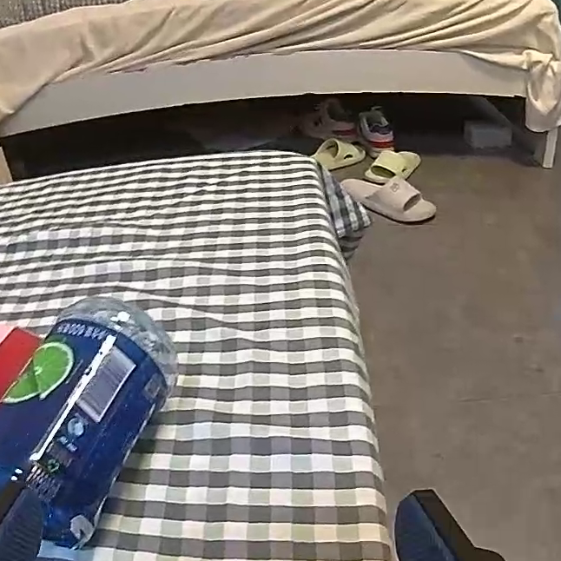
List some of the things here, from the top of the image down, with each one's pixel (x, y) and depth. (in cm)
1. slipper: [333, 154], 159.8 cm
2. slipper: [388, 166], 147.7 cm
3. slipper: [396, 200], 133.6 cm

